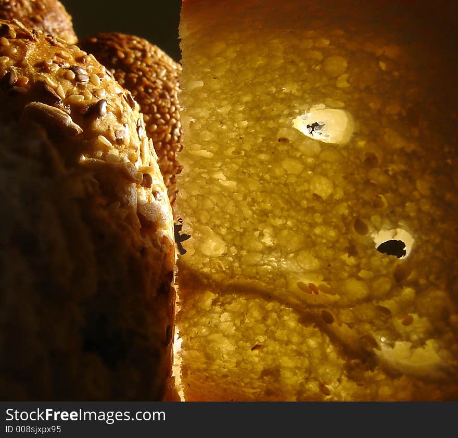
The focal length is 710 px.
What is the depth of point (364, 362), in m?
0.177
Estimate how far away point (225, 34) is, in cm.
18.8
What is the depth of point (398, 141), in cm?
17.9
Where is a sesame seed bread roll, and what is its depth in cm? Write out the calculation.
Location: (147, 91)
Edge pixels: (118, 34), (173, 205)
Span in pixels = √((173 - 118)² + (205 - 34)²) = 180 px
Real span ≈ 7.0 cm
Depth = focal length × real span / span in pixels = 710 × 7.0 / 180 = 27.6 cm
